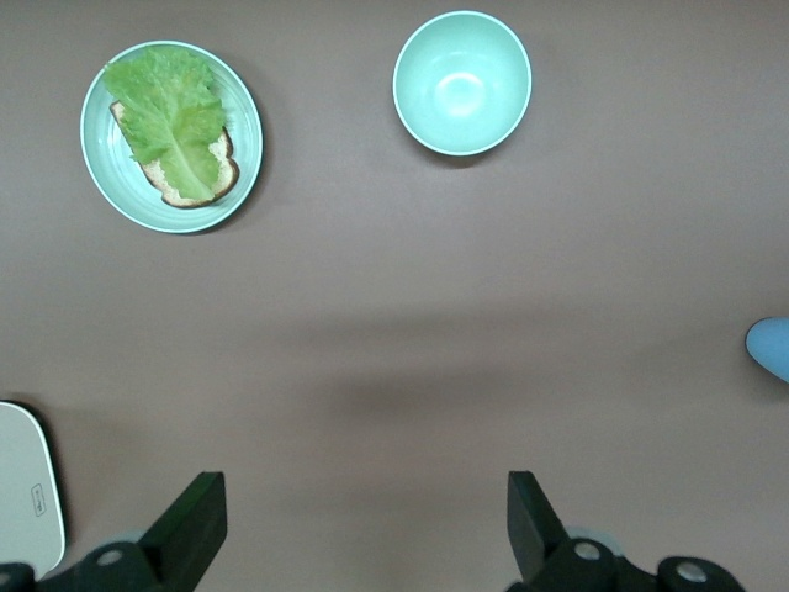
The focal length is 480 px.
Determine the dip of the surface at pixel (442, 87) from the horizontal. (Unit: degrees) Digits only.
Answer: 14
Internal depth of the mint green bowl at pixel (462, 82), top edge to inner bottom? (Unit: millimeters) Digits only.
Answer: 44
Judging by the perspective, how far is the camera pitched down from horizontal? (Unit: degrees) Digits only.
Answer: 81
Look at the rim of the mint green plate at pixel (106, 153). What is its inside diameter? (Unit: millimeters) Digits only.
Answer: 185
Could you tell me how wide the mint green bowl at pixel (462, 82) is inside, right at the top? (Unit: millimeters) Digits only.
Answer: 125
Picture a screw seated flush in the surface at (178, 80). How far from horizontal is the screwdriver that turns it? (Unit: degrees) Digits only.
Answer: 79
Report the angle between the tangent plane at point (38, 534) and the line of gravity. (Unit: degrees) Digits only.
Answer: 80
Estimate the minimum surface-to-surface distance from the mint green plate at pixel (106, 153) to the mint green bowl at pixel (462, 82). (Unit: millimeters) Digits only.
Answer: 145
